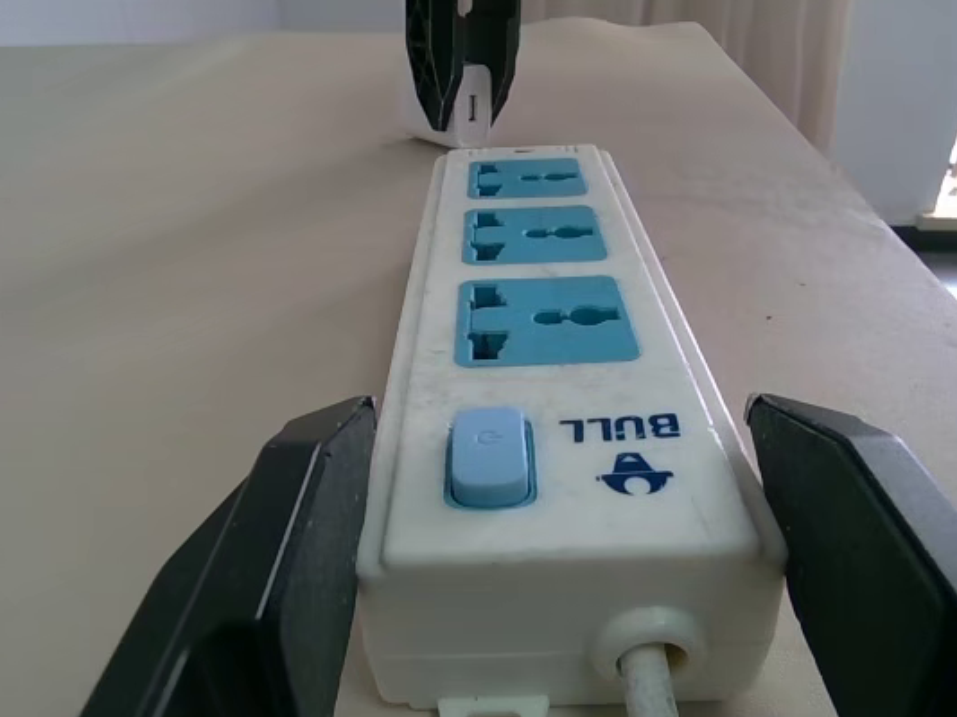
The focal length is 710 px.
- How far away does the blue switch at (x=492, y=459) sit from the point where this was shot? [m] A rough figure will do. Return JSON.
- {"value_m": 0.10}
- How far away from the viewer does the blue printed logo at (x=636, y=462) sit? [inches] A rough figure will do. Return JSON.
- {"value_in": 4}
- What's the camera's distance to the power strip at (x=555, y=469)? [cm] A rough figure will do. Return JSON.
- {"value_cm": 10}
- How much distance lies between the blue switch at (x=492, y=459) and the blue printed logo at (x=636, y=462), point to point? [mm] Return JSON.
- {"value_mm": 21}
